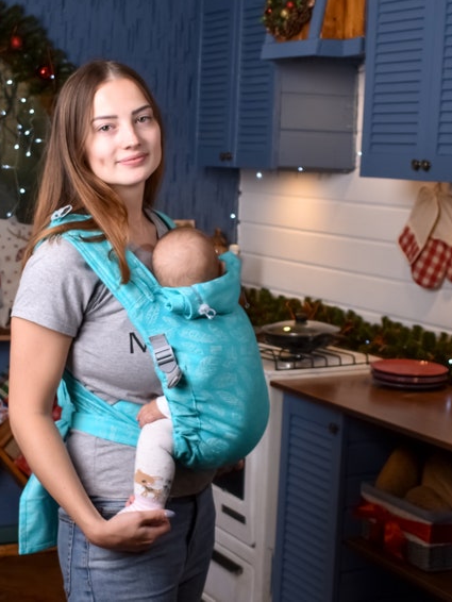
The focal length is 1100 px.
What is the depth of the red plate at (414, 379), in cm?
343.2
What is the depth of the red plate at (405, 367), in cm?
349.4
